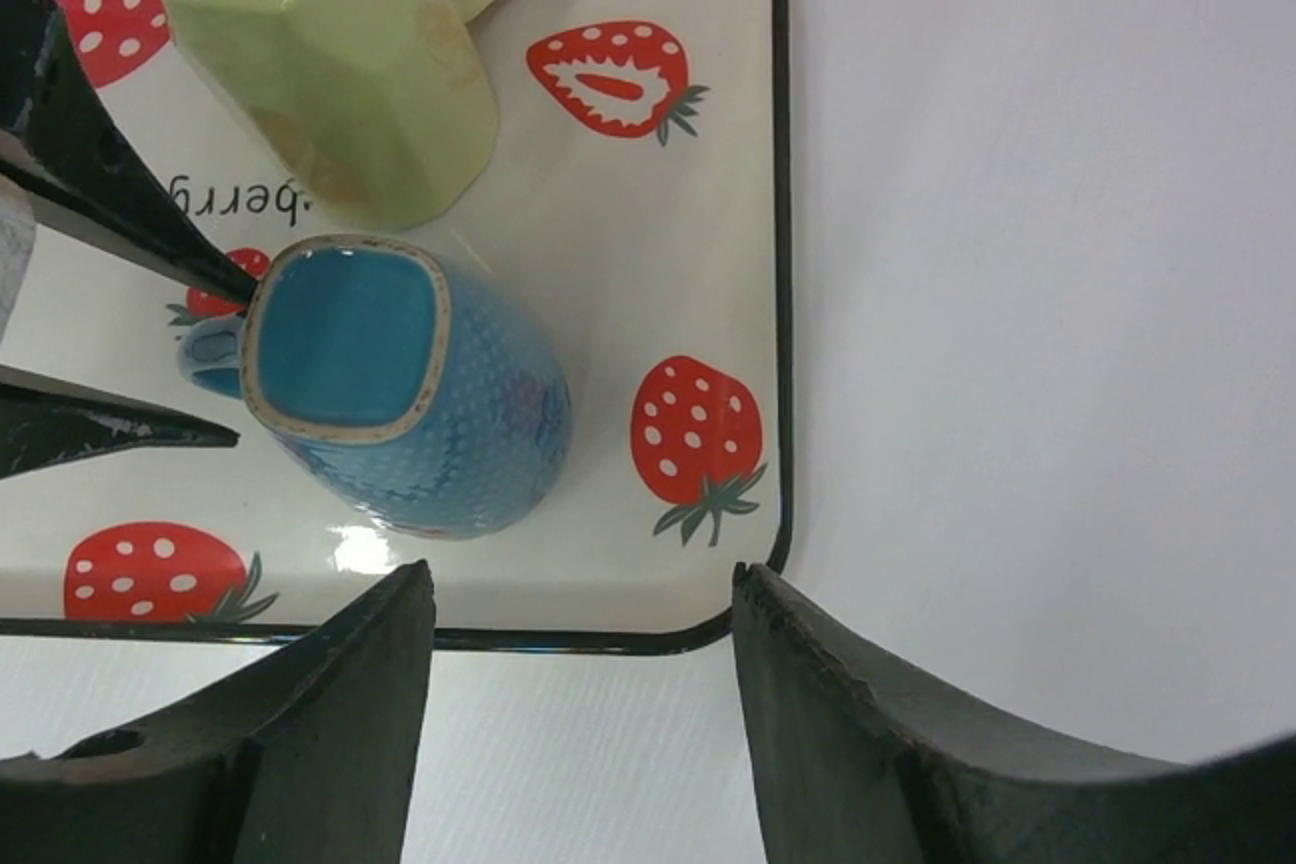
Is the blue mug thinner than 3 inches across?
Answer:
Yes.
Where the blue mug is the reference, is the tray @ (149, 545) right or left of it in the photo?
Answer:
left
If the blue mug is the reference, is the tray @ (149, 545) closer to the camera or farther away?
Answer:
farther
Toward the handle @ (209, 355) in the image: is the tray @ (149, 545) moved up or down?
Answer:
up
